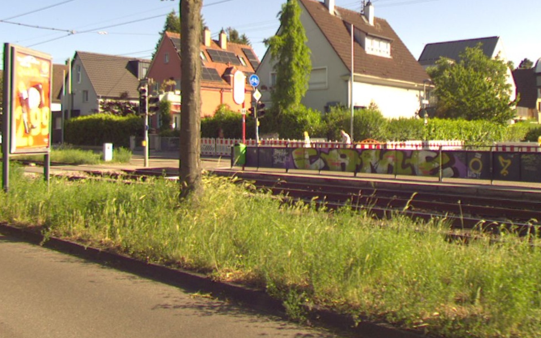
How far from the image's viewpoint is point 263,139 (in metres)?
33.2

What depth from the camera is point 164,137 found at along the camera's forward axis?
157 feet

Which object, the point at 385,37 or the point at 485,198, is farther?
the point at 385,37

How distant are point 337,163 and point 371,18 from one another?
30619 mm

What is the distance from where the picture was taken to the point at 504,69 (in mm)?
47212

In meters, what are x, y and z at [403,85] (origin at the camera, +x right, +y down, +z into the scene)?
(9.94, -5.98, 40.71)

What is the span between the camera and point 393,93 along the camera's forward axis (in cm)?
4077

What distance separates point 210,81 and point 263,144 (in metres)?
18.6

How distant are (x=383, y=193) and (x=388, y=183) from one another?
2.14 meters

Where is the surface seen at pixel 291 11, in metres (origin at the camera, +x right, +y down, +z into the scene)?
(1.30, -9.00, 32.41)

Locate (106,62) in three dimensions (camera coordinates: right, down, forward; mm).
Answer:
(-18622, -11884, 64652)

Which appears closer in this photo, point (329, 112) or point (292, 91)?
point (292, 91)

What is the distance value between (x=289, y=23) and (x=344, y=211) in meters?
24.1

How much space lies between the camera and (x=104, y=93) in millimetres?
61006

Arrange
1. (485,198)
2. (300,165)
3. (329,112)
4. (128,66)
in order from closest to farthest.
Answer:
(485,198), (300,165), (329,112), (128,66)

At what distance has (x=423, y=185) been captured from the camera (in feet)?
49.9

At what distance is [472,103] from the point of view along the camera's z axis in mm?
43500

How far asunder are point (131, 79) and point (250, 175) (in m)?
46.3

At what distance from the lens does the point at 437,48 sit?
198 feet

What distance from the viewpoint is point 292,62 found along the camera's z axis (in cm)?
3207

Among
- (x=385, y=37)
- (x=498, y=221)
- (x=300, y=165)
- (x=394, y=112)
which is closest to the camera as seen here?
(x=498, y=221)

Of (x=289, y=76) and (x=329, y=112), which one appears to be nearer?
(x=289, y=76)

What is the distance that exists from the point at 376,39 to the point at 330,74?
21.9 ft
